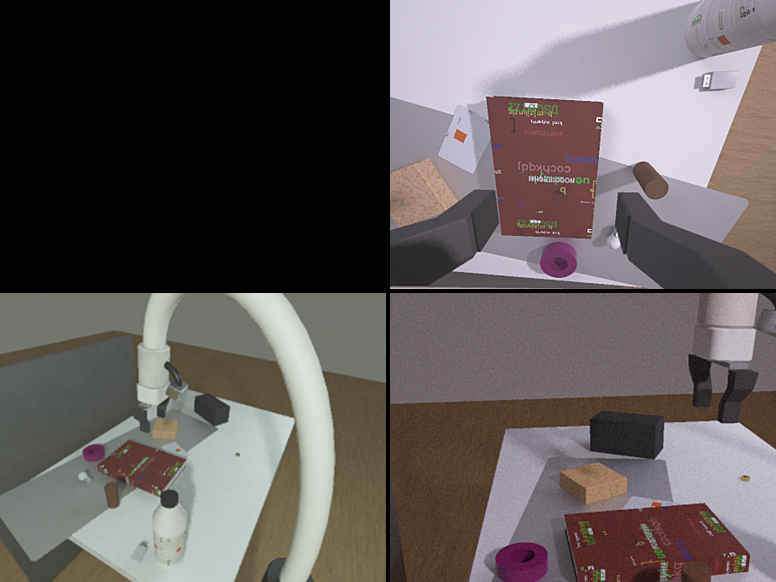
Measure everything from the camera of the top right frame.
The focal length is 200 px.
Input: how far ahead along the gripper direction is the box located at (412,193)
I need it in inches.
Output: 6.5 in
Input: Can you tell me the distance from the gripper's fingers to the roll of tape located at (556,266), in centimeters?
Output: 30.1 cm
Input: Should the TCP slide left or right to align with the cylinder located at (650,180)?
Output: right
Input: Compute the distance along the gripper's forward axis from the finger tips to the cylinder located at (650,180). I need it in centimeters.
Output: 13.1 cm
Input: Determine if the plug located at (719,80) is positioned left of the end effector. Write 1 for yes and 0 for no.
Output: 0
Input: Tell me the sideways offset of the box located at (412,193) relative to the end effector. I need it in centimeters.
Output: left by 22.3 cm
